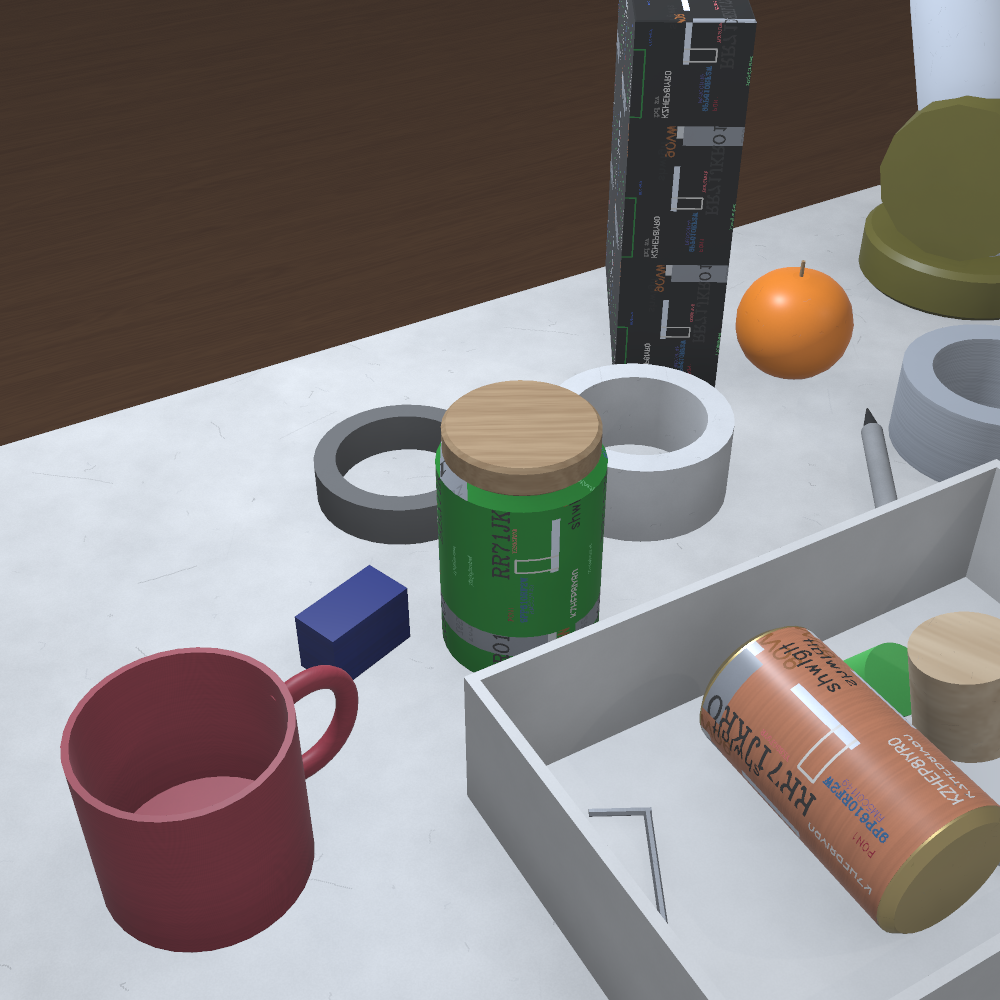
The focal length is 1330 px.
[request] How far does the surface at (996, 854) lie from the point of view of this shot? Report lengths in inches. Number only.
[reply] 20.6
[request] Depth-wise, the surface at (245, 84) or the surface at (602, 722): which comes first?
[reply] surface at (602, 722)
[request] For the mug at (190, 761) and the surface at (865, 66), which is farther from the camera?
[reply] surface at (865, 66)
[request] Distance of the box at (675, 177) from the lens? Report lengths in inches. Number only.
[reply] 29.8
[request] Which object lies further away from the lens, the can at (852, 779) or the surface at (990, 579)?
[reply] surface at (990, 579)
